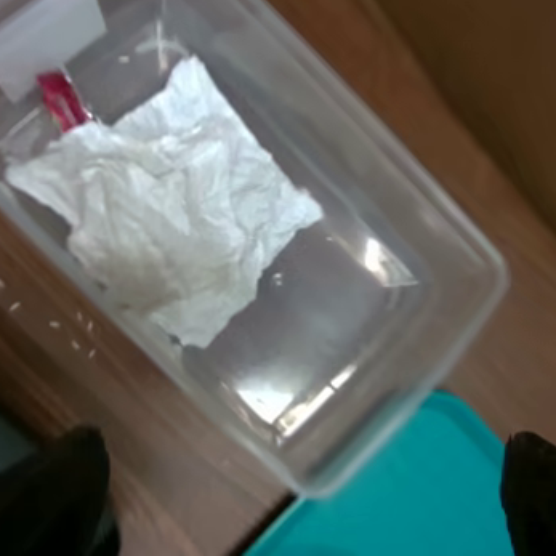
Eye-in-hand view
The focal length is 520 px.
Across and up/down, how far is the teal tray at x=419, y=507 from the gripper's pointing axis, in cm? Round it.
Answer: right 8 cm / down 27 cm
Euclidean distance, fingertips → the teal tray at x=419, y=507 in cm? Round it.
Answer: around 35 cm
